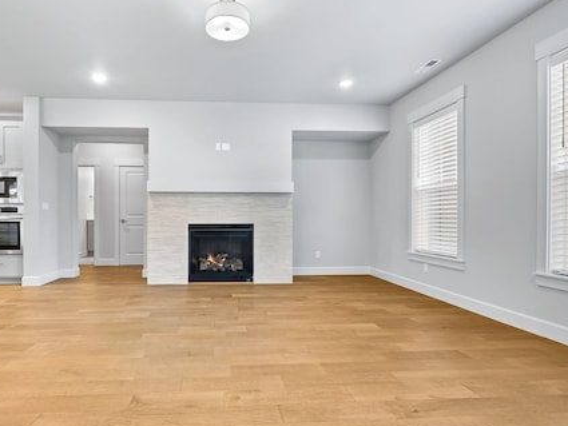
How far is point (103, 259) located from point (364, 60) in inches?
241

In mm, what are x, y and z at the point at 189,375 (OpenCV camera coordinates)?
(-578, 983, 2085)

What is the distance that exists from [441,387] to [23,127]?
5.89 metres

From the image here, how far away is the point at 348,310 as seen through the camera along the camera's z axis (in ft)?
12.7

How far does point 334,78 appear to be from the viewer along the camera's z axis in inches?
184

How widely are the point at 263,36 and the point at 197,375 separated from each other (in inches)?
120

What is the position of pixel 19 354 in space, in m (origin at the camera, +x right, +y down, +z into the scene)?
(-1.86, 1.00, 2.28)

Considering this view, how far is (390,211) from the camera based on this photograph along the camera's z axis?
5.86 m

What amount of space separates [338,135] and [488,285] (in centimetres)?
322

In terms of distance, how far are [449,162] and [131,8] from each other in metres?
3.72

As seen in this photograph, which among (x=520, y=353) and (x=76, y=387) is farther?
(x=520, y=353)

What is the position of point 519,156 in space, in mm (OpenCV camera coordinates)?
(2031, -483, 3527)

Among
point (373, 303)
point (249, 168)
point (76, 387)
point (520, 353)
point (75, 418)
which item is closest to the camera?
point (75, 418)

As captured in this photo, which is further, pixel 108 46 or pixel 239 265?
pixel 239 265

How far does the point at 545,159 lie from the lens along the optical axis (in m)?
3.25

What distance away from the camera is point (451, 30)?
363 centimetres

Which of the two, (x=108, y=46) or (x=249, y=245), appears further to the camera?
(x=249, y=245)

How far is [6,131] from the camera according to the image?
499 centimetres

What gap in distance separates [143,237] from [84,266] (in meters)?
1.37

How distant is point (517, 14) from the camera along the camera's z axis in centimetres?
341

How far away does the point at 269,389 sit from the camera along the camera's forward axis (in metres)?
1.97

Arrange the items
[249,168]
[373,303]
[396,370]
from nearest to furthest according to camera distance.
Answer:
1. [396,370]
2. [373,303]
3. [249,168]

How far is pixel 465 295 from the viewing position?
4.14 metres
